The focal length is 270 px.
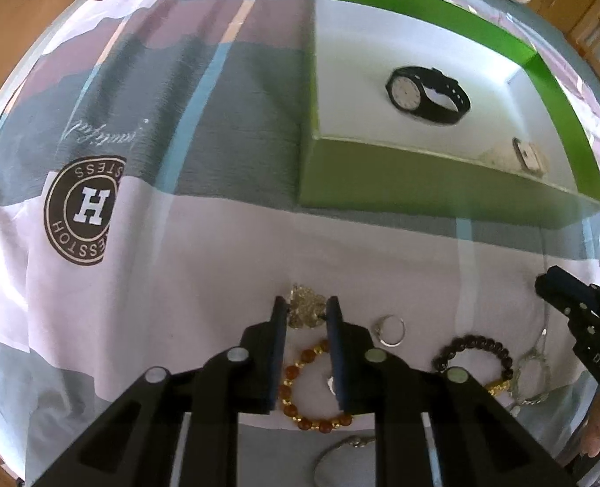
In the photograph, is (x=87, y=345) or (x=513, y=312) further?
(x=513, y=312)

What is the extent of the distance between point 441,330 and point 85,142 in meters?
0.28

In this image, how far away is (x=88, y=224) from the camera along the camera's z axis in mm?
143

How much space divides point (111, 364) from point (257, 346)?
0.10m

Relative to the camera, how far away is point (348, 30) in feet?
0.66

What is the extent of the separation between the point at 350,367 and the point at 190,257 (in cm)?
11.1

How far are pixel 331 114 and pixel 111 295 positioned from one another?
185 millimetres

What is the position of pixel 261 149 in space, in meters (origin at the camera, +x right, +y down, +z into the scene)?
(-0.025, -0.061, 0.167)

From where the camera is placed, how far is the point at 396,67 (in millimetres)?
200

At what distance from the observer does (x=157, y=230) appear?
0.15 m

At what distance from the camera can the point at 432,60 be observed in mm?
210

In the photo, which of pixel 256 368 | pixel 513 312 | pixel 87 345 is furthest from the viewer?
pixel 513 312

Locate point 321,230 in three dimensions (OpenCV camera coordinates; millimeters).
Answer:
(12, -8, 158)

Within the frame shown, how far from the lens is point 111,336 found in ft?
0.38

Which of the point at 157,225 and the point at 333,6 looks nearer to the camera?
the point at 157,225

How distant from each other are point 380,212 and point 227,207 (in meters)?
0.10

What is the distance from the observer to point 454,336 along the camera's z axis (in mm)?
150

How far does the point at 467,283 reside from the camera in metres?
0.16

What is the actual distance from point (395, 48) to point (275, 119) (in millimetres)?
162

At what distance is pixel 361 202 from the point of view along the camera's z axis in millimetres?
152

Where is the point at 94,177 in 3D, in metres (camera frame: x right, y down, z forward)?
(-0.151, -0.047, 0.151)

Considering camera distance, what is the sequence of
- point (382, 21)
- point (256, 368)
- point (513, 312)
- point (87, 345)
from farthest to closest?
point (382, 21) > point (513, 312) > point (87, 345) > point (256, 368)

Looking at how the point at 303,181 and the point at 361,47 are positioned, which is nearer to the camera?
the point at 303,181
